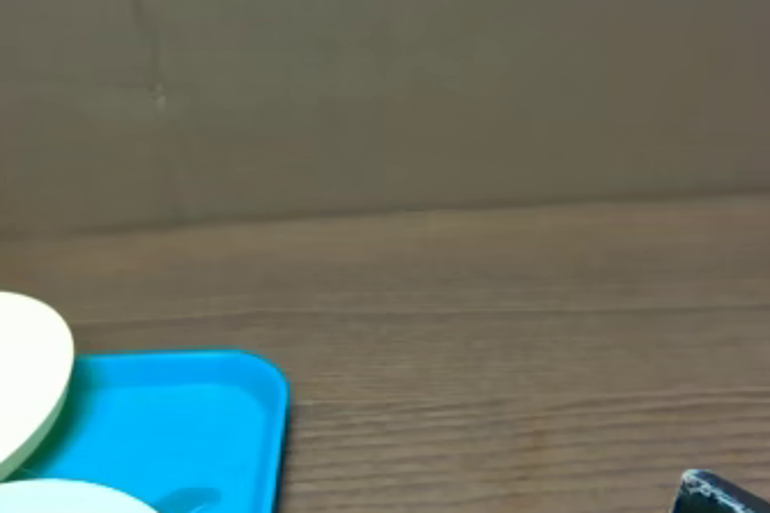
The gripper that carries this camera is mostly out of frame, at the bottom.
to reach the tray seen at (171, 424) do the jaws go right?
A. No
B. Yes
A
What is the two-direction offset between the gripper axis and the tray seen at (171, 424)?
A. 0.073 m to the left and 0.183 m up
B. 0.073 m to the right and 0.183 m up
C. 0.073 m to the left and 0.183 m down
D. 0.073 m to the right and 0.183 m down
C
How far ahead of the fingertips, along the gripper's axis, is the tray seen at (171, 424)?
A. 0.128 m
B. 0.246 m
B
